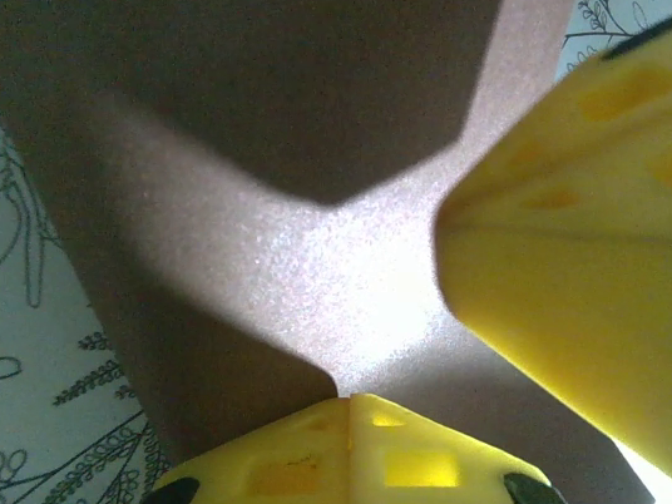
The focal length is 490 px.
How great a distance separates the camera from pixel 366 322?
0.10 m

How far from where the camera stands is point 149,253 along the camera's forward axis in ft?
0.23

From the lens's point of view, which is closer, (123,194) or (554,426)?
(123,194)

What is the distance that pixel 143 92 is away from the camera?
0.07 m

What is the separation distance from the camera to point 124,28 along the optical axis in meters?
0.06

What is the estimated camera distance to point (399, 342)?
0.10 metres

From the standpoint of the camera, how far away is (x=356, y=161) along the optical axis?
8.7 cm

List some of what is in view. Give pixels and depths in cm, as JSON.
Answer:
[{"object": "paper", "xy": [250, 167], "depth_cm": 7.6}]

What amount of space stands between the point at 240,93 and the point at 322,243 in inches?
1.12

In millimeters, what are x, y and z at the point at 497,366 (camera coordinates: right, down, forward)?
(39, 28, 119)

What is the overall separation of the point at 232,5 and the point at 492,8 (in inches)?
2.28

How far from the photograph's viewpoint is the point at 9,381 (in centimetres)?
6.2

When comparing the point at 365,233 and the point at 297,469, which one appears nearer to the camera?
the point at 297,469

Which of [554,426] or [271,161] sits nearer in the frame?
[271,161]

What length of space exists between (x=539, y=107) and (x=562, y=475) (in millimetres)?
128

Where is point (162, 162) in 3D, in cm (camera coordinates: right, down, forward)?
(-2.4, -1.3, 6.8)

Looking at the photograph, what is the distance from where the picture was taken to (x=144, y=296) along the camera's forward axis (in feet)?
0.23
